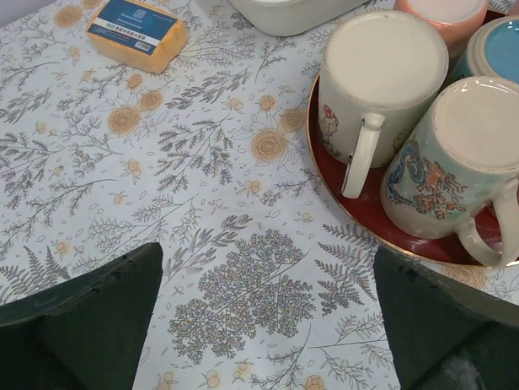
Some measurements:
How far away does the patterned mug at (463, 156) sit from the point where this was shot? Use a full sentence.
The range from the camera to the patterned mug at (463, 156) is 23.1 cm.
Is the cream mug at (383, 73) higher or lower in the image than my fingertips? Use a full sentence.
The cream mug at (383, 73) is higher in the image.
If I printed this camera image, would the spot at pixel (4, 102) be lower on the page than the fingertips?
No.
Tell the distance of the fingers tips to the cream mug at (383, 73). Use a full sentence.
Measured from the fingertips, the cream mug at (383, 73) is 21.1 cm away.
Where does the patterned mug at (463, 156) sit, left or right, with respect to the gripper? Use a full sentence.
The lateral correction needed for the patterned mug at (463, 156) is to the right.
